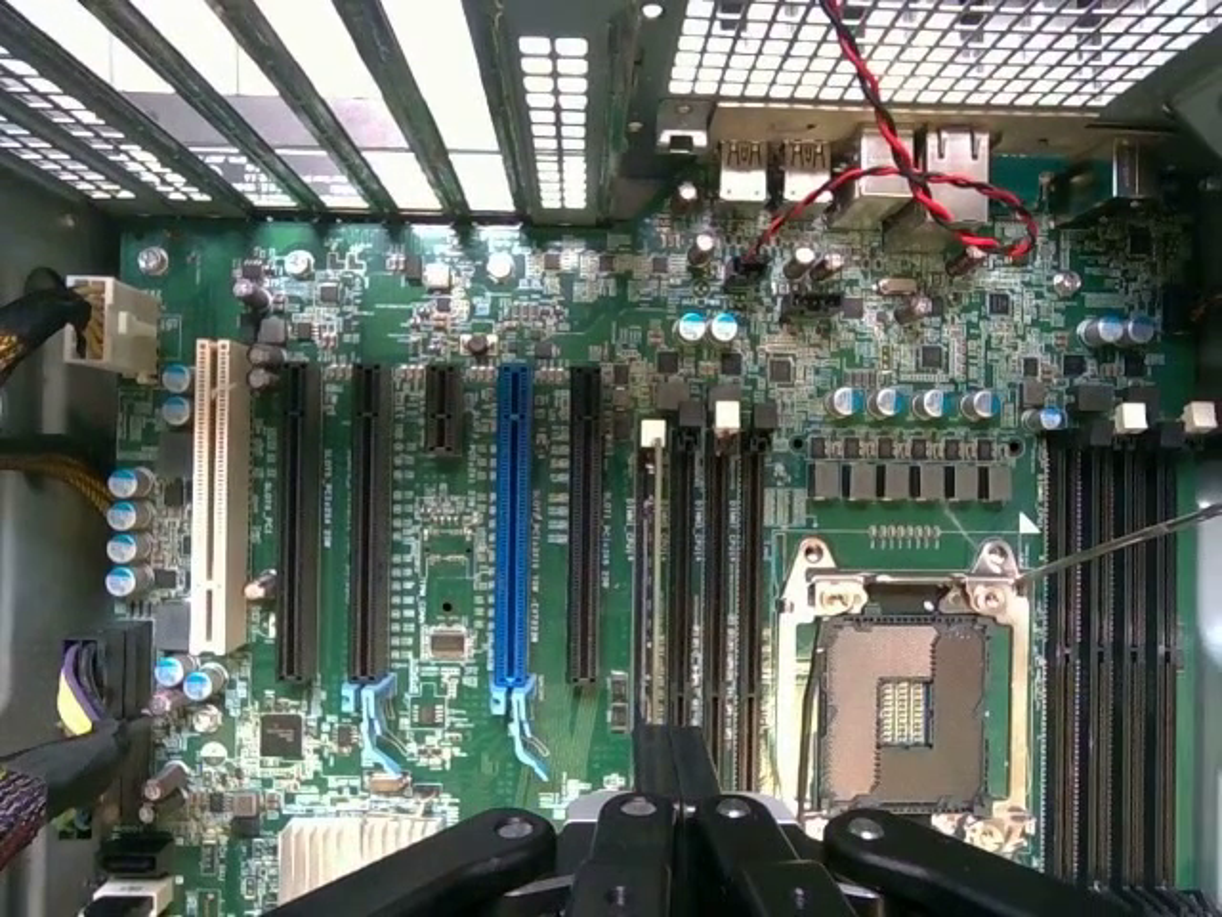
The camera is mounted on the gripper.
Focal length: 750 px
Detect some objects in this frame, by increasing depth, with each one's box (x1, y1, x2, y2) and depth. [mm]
- white PCI slot: [189, 340, 250, 655], 203 mm
- blue silver capacitor: [153, 653, 199, 688], 208 mm
- blue silver capacitor: [181, 663, 227, 703], 209 mm
- blue silver capacitor: [160, 363, 193, 395], 209 mm
- blue PCIe slot: [491, 363, 546, 779], 210 mm
- black PCIe slot: [348, 365, 393, 680], 210 mm
- black PCIe slot: [277, 363, 323, 682], 210 mm
- black RAM slot: [424, 365, 466, 457], 211 mm
- black PCIe slot: [733, 432, 769, 791], 211 mm
- black PCIe slot: [567, 367, 603, 686], 212 mm
- green motherboard: [118, 204, 1193, 915], 212 mm
- black PCIe slot: [666, 428, 699, 726], 214 mm
- blue silver capacitor: [825, 386, 865, 418], 216 mm
- blue silver capacitor: [911, 390, 945, 420], 217 mm
- black PCIe slot: [701, 434, 737, 774], 217 mm
- blue silver capacitor: [960, 390, 1001, 422], 217 mm
- blue silver capacitor: [1022, 407, 1067, 434], 218 mm
- blue silver capacitor: [1119, 313, 1157, 348], 219 mm
- black PCIe slot: [632, 449, 664, 722], 220 mm
- blue silver capacitor: [1077, 315, 1125, 348], 220 mm

